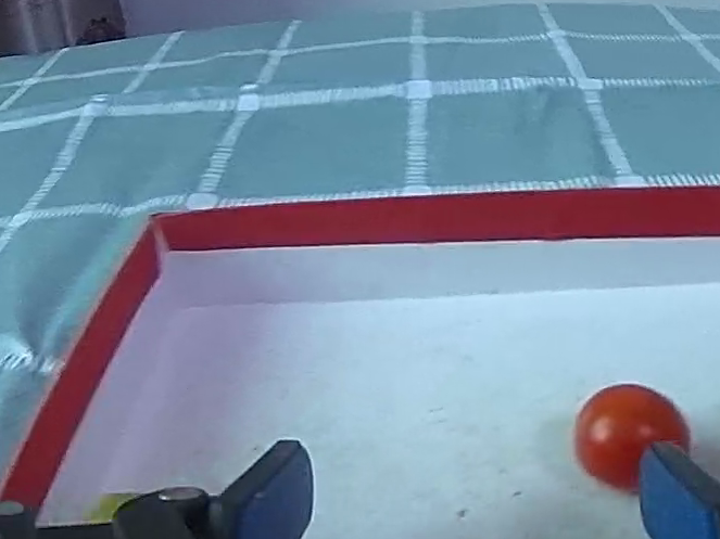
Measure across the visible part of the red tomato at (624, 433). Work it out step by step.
True span ≈ 2.6 cm
Edge pixels: (583, 468), (666, 398)
Apparent span = √((666 - 583)² + (468 - 398)²) = 109 px
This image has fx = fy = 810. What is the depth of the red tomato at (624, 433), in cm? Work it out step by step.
Depth = focal length · true span / apparent span = 810 · 2.6 / 109 = 19.3 cm
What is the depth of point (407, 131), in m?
0.380
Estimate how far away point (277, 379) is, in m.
0.228
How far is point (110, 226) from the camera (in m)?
0.309
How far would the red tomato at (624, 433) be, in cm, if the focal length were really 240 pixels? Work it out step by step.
Depth = focal length · true span / apparent span = 240 · 2.6 / 109 = 5.7 cm
